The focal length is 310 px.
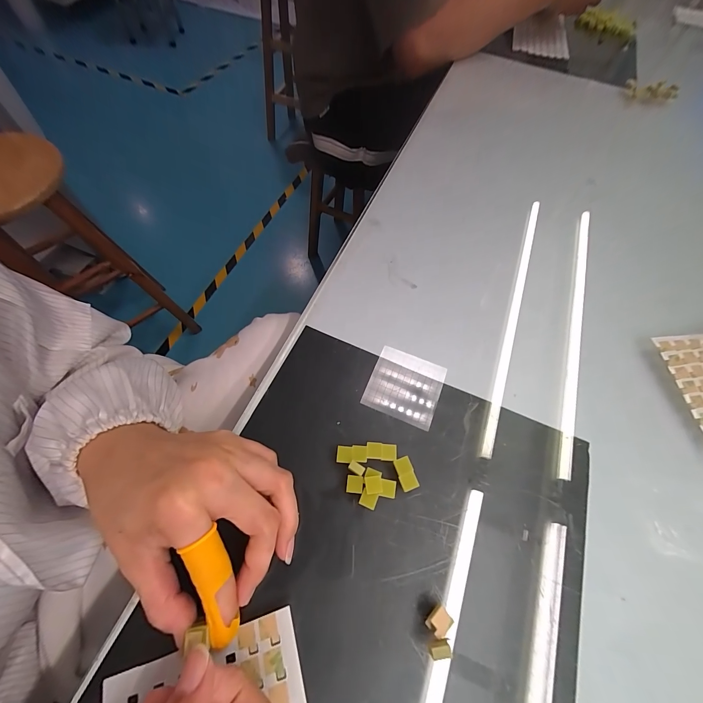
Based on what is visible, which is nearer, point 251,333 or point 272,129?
point 251,333

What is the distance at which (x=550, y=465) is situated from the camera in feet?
2.88

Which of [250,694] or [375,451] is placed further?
[375,451]

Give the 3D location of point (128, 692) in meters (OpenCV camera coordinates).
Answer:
(-0.112, 0.172, 0.154)

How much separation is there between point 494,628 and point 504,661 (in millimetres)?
59

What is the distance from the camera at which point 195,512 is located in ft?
0.50

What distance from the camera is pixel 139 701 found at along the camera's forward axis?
15.3 cm

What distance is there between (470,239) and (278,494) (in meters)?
1.07

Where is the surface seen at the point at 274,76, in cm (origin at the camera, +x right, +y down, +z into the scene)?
(-39.7, -141.0, 156.8)

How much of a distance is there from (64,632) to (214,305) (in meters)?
2.12

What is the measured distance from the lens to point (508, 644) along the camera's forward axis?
728mm

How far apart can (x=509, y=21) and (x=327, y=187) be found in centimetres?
70.4

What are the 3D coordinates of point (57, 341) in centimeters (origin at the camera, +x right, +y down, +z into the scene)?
(-26.3, -0.9, 27.4)

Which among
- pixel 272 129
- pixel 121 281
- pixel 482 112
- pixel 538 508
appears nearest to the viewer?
pixel 482 112

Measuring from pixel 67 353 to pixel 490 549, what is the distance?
3.404 feet

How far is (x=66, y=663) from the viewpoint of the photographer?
242 mm

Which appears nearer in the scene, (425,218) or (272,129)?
(425,218)

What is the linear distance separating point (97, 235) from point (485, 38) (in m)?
0.95

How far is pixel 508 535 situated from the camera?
0.86m

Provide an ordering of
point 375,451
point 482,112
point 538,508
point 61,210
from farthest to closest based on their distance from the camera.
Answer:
point 538,508 → point 61,210 → point 482,112 → point 375,451

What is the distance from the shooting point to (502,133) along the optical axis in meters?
0.67

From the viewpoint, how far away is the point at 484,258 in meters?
1.10

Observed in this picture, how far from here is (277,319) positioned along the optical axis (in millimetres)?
308
